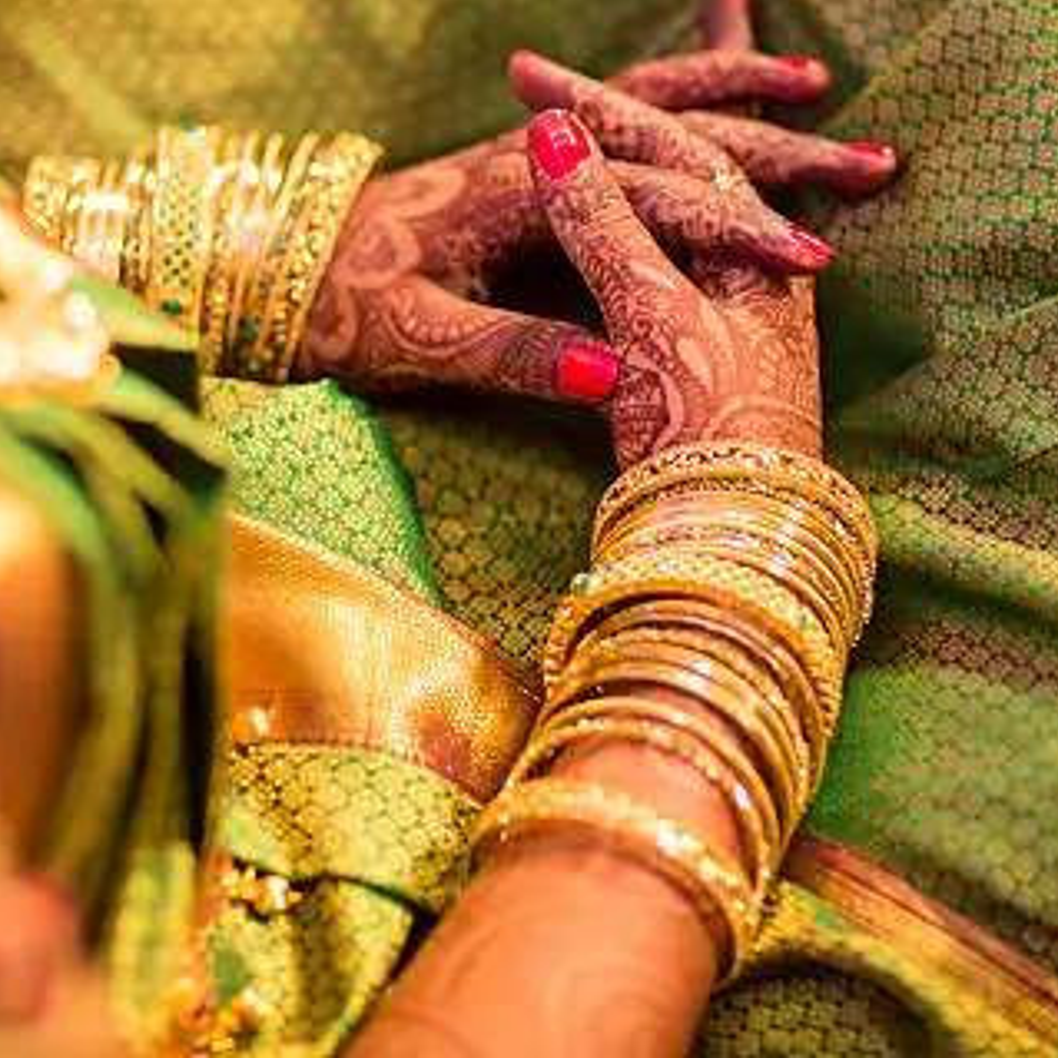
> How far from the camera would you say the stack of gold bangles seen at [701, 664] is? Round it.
63 centimeters
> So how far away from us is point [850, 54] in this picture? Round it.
77 centimeters
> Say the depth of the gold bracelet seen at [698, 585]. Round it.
64 centimeters
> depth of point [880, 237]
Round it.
74 centimeters
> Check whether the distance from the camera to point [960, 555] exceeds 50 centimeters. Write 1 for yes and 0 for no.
1
